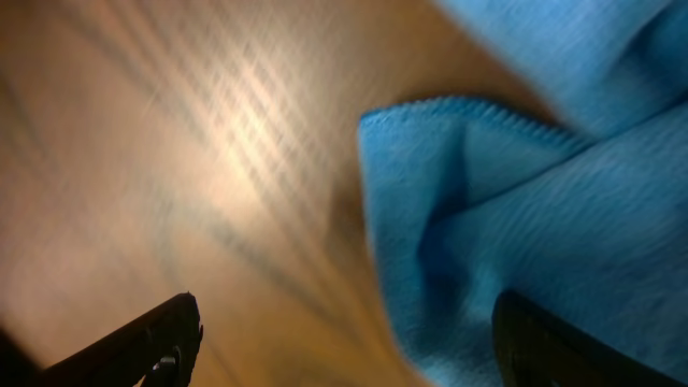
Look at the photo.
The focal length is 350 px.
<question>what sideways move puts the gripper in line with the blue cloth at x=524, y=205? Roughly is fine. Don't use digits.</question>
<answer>Right by two inches</answer>
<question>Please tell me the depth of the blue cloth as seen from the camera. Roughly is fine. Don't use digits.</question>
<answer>Four inches</answer>
